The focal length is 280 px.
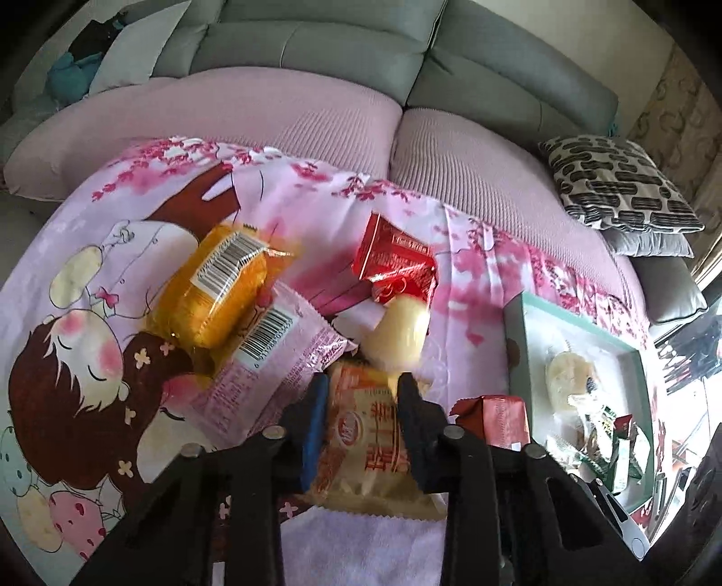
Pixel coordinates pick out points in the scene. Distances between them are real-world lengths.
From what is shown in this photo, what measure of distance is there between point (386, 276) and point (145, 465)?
19.8 cm

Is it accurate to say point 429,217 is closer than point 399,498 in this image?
No

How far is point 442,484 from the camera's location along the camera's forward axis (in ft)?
0.226

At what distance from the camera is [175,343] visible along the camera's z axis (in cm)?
14.3

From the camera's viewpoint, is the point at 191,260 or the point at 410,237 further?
the point at 410,237

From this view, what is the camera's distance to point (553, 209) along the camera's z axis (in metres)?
0.408

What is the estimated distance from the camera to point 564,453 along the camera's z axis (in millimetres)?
161

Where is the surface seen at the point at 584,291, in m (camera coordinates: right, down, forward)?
(0.336, -0.029, 0.314)

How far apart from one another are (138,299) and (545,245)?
0.498 meters

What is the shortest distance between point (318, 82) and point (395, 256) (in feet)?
2.114

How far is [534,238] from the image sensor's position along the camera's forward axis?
35.1 cm

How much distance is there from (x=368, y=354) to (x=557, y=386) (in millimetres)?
157

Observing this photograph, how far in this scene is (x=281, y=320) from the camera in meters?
0.141

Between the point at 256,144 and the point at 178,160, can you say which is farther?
the point at 256,144

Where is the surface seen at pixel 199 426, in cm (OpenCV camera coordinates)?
(-9.6, 7.0, 13.6)

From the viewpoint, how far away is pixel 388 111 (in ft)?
1.865

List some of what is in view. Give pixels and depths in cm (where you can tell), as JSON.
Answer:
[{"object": "cream-and-orange plastic-wrapped pastry packet", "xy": [366, 437]}, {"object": "pink cartoon-printed cloth", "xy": [68, 271]}, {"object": "pale yellow cone-shaped sweet", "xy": [402, 329], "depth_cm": 16.5}, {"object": "crumpled red foil packet", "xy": [397, 262], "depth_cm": 17.8}, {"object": "barcode label", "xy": [217, 289], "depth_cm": 13.5}]

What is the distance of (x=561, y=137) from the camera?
0.498 metres
